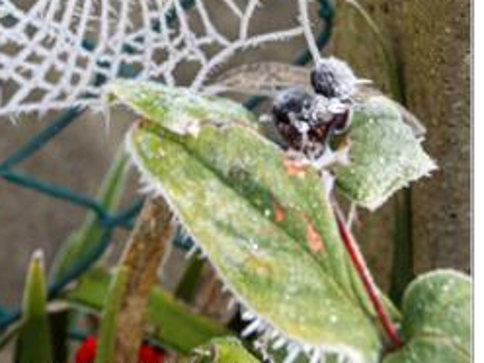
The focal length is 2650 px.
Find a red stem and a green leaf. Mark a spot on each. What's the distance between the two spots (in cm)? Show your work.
Red stem: at (367, 280), depth ≈ 54.7 cm
Green leaf: at (264, 231), depth ≈ 54.0 cm
Gap in the image plane ≈ 2.4 cm
Depth gap = 54.7 - 54.0 = 0.7 cm
Straight-line distance = √(gap in the image plane² + depth gap²) = √(2.4² + 0.7²) = 2.5 cm
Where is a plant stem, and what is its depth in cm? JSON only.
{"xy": [141, 278], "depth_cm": 59.5}
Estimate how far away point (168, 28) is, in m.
0.606
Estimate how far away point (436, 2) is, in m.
0.585
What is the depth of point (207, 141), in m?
0.542
